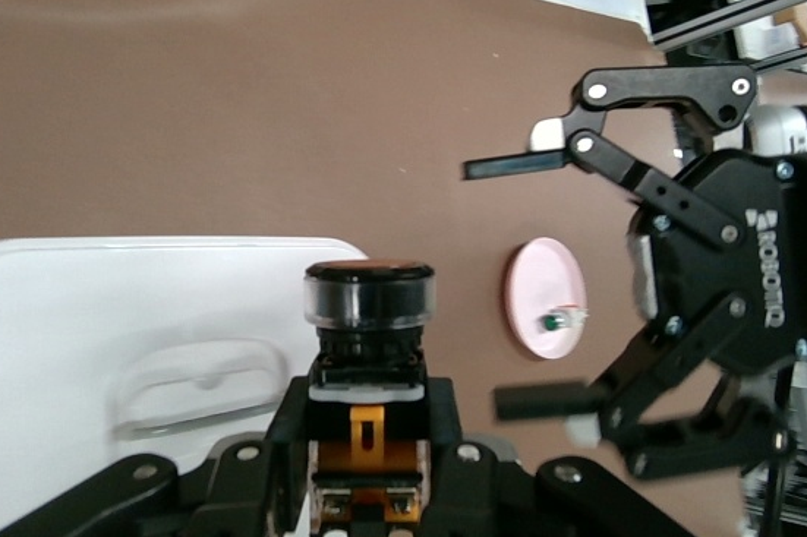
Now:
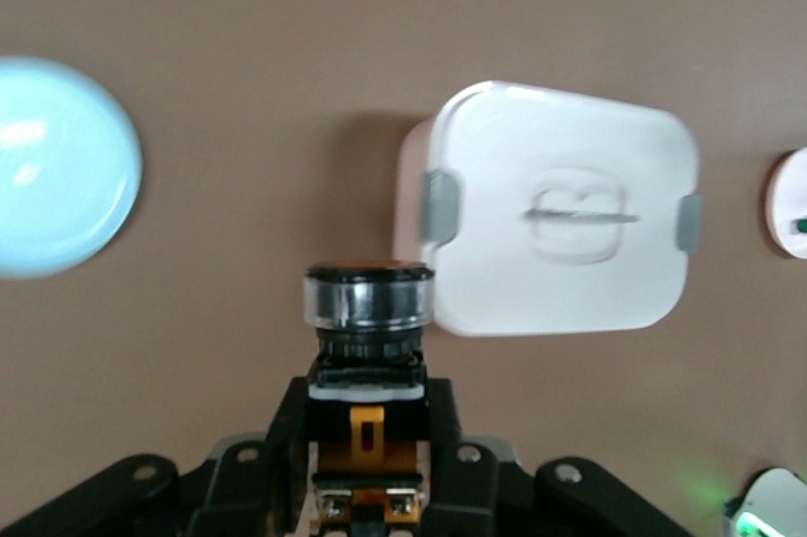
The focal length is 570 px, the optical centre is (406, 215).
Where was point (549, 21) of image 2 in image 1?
[194, 131]
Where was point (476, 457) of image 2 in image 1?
on the gripper
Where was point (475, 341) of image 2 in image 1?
out of view
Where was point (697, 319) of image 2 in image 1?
hidden
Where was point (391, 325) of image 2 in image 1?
moved
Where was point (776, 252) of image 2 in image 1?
[527, 355]
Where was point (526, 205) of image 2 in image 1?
[105, 422]
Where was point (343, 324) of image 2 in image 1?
moved
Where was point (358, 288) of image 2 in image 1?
moved
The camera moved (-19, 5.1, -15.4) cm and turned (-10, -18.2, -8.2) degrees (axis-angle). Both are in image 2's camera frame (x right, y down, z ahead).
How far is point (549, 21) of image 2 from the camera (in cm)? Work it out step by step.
In image 1: (194, 131)
Lens distortion: small
Corrected for the turn = (194, 131) rotated by (10, 18.2, 8.2) degrees = (400, 17)
Disparity in x = 400 - 549 = -149 px
Pixels from centre = 400 - 406 = -6 px
Depth = (focal length * move right - pixels from centre * move ahead) / disparity = (570 * (-19) - (-6) * (-15.4)) / (-149) = (-10830 - 92.4) / (-149) = -10922.4 / (-149) = 73.3 cm
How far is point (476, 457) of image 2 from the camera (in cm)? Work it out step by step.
In image 1: it moves with the camera, so can't triangulate
Estimated depth ~ 11.7 cm
